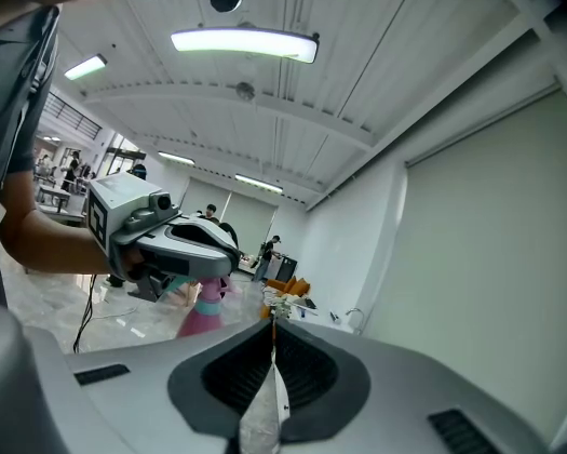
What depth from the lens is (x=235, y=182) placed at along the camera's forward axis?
4.687m

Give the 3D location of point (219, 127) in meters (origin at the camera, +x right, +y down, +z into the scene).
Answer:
(-1.039, -1.671, 2.379)

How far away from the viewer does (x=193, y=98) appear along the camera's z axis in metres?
1.532

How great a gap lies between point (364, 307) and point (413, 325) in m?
0.491

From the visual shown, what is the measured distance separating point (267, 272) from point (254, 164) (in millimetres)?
2697

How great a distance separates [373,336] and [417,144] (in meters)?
1.726

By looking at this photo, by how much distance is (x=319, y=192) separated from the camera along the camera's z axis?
3.357m

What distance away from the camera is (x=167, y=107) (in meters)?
1.993

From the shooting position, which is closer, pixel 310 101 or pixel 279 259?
pixel 310 101

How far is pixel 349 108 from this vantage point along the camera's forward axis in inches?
55.93

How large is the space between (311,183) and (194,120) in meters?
2.485

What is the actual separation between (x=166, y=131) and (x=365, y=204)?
3.995m

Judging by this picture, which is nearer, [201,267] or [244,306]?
[201,267]

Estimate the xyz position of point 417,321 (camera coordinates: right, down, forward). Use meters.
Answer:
(0.895, 0.610, 0.808)

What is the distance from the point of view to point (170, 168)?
4571 mm

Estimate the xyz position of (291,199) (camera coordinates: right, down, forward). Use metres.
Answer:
(0.224, -0.814, 4.781)

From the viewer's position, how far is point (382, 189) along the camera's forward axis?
1.524 m

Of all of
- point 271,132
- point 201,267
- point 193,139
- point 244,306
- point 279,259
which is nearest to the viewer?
point 201,267

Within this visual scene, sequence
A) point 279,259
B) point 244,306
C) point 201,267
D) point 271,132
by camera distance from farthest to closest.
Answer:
1. point 279,259
2. point 244,306
3. point 271,132
4. point 201,267

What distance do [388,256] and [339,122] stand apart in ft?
4.778

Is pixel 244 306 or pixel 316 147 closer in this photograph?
pixel 316 147

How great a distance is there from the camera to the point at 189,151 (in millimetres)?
3207

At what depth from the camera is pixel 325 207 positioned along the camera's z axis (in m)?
3.501
